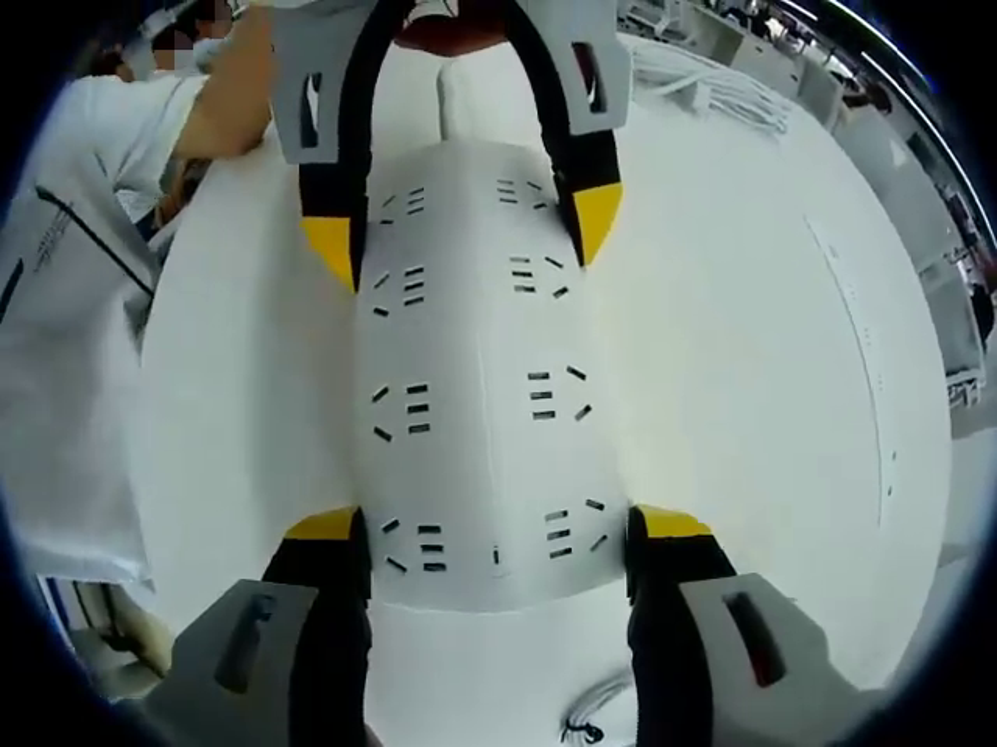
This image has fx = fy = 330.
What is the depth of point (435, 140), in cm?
17.9
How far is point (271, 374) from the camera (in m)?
0.14
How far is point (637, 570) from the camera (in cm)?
7.4
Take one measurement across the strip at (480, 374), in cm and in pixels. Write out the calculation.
Actual size ≈ 8.7 cm
Edge pixels: (355, 396), (593, 355)
Apparent size = √((593 - 355)² + (396 - 355)²) = 242 px
